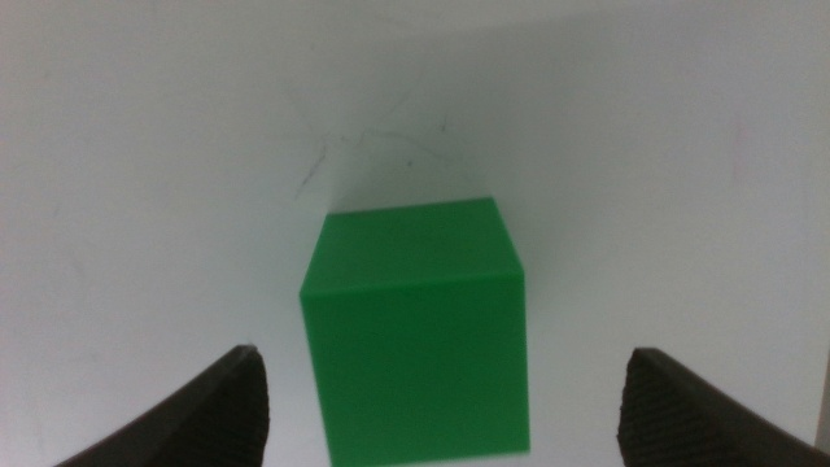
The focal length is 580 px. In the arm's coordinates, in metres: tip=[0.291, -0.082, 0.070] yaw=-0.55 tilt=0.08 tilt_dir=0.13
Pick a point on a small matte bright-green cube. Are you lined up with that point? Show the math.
Small matte bright-green cube: at (415, 330)
Going straight down, the gripper lands at: (437, 368)
Offset right in the picture ≈ -0.005 m
Offset up in the picture ≈ 0.010 m
Picture right, in the arm's axes = (cos(yaw), sin(yaw)) = (cos(-0.55), sin(-0.55)) = (0.853, -0.523)
Picture up, in the arm's axes = (-sin(yaw), cos(yaw)) = (0.523, 0.853)
Move = offset right × picture right + offset up × picture up = -0.005 × (0.853, -0.523) + 0.010 × (0.523, 0.853) = (0.001, 0.011) m
Goal = tip + move = (0.291, -0.082) + (0.001, 0.011) = (0.292, -0.071) m
Length of the move = √(0.001² + 0.011²) = 0.011 m
Lined up (within 0.02 m)? 0.011 < 0.02, so yes
